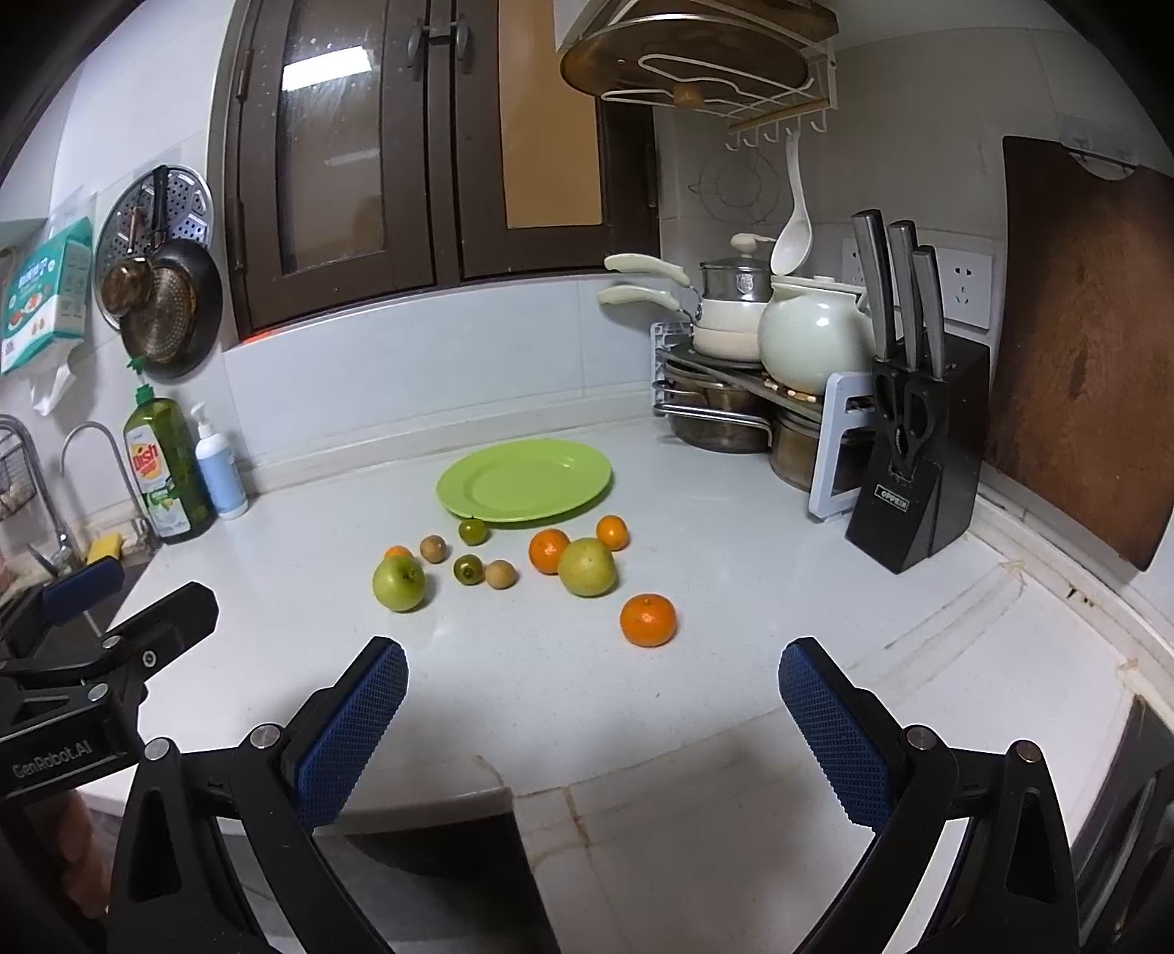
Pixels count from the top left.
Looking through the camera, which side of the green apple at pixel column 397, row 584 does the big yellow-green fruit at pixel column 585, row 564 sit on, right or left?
Right.

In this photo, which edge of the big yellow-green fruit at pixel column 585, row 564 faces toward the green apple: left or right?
Left.

